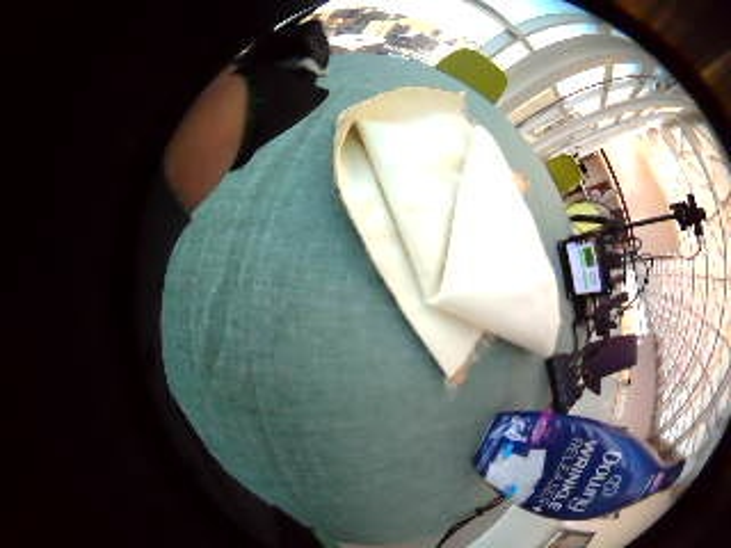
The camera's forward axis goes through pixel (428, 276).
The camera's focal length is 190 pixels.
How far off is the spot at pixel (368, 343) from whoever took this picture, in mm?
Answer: Estimated at 119 mm.
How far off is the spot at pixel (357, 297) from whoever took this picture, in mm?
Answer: Estimated at 119 mm.
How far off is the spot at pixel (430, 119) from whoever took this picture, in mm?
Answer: Estimated at 159 mm.
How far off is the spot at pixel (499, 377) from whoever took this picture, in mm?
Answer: Estimated at 196 mm.
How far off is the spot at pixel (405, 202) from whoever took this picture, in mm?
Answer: Estimated at 134 mm.
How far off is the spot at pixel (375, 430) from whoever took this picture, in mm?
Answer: Estimated at 111 mm.
